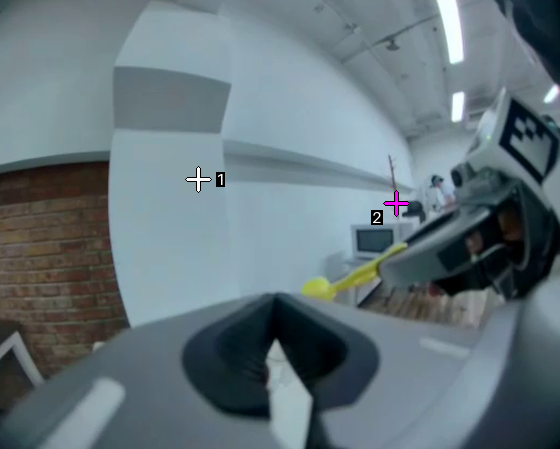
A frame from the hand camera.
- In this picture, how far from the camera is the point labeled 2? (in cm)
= 171.5
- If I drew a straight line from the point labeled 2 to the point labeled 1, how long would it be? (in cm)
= 205.8
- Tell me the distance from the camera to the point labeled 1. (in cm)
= 51.9
